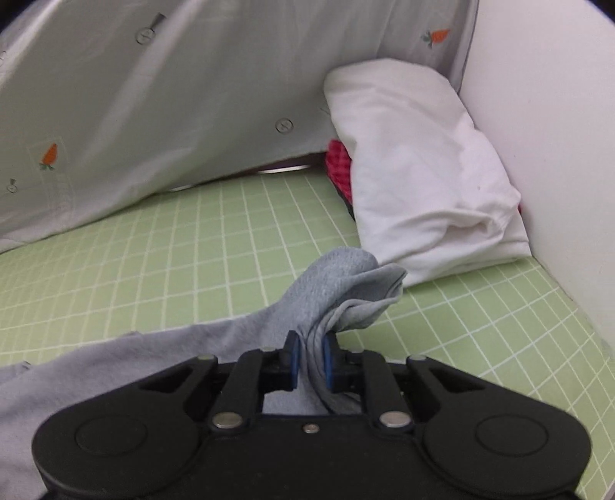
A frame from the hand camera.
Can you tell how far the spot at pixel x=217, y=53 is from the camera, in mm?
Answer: 299 millimeters
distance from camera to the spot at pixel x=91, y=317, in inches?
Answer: 10.6 inches
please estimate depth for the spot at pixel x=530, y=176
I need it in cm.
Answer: 33.2 centimeters
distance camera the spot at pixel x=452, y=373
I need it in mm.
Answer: 75 millimeters
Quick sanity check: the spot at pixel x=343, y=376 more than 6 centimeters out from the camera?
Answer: yes
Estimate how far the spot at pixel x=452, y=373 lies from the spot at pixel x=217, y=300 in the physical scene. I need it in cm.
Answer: 26.9 centimeters
